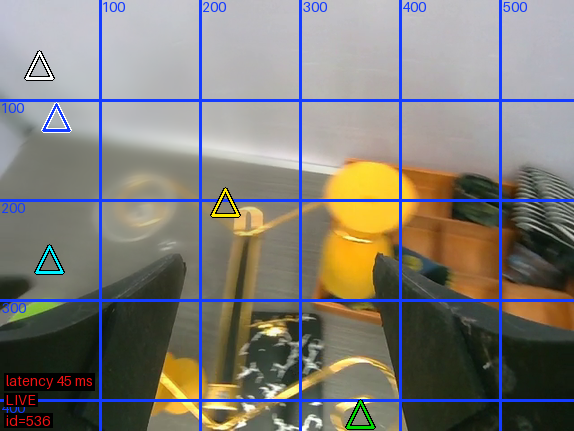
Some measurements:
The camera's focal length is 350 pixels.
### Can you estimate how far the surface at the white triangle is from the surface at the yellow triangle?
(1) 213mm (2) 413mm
(2) 413mm

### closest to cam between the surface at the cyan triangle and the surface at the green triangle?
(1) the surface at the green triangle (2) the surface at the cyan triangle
(1) the surface at the green triangle

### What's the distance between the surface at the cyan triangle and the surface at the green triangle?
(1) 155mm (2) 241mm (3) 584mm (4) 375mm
(3) 584mm

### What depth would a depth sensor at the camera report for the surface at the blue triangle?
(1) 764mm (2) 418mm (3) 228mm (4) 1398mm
(1) 764mm

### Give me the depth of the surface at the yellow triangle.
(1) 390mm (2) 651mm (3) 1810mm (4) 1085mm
(2) 651mm

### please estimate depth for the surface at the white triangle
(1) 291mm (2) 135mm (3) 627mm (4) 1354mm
(3) 627mm

